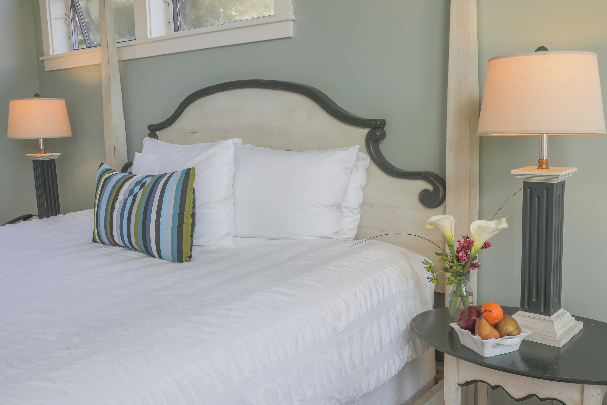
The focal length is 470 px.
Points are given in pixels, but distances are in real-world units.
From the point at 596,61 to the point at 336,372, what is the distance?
1.05 m

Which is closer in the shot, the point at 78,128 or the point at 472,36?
the point at 472,36

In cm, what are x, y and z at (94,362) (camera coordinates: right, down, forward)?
(-39, 30, 87)

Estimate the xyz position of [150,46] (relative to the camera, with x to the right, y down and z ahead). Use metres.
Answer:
(-0.87, -0.89, 2.69)

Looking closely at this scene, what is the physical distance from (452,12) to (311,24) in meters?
0.65

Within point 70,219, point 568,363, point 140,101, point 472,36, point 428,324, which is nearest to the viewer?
point 568,363

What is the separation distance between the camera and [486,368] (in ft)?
4.04

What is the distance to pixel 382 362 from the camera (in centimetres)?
140

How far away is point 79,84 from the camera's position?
3.17 meters

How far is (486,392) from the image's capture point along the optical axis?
1.66 m

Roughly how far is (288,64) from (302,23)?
191mm

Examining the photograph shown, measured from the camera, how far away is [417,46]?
1.81 m

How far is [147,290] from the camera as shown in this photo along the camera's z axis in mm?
1282

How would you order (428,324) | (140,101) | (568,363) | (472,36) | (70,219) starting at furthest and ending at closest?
1. (140,101)
2. (70,219)
3. (472,36)
4. (428,324)
5. (568,363)

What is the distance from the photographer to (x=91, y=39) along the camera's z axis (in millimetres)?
3229

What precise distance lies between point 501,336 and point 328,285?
1.52 feet

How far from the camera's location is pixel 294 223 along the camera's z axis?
1771 millimetres

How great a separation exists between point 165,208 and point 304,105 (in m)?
0.78

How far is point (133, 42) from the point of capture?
2.75 meters

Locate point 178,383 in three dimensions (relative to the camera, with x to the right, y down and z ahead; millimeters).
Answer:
(-237, 344, 896)

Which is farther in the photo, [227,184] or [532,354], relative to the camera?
[227,184]

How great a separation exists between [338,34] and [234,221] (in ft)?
2.96

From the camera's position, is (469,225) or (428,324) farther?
(469,225)
